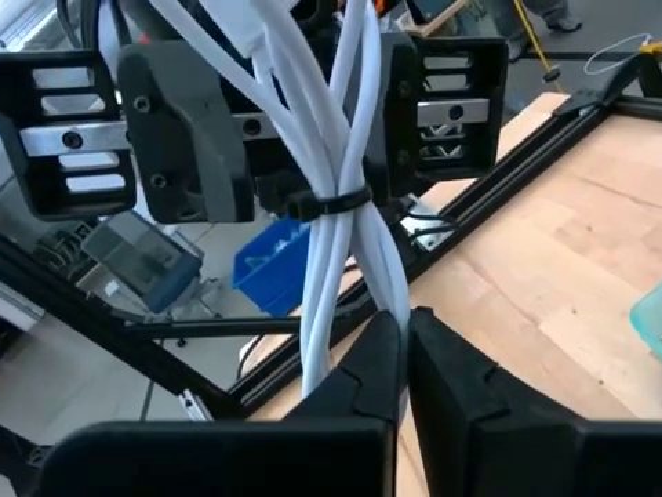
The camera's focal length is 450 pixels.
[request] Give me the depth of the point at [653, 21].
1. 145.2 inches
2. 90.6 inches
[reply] 2
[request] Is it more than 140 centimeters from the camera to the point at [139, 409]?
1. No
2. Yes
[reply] 2
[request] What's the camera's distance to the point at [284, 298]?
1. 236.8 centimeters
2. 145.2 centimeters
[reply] 1
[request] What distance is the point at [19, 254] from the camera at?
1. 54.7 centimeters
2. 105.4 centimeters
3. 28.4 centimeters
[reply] 1
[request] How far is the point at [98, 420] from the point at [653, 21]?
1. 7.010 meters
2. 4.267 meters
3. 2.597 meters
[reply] 2
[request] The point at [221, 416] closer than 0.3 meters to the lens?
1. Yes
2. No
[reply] 2
